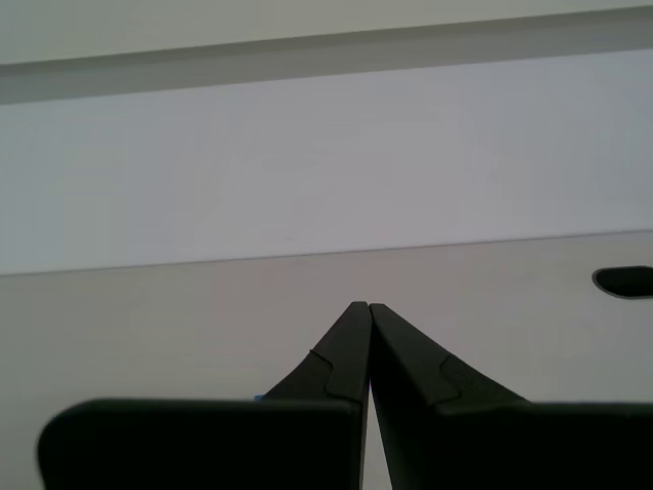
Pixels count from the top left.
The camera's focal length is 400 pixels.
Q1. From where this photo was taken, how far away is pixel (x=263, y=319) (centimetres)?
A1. 46.7

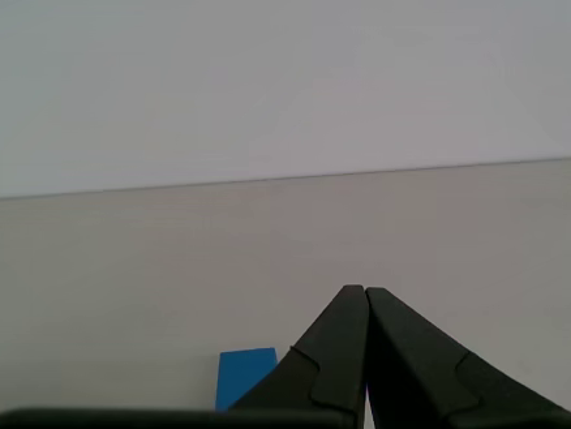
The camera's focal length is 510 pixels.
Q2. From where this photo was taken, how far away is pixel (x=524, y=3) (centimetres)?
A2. 42.4

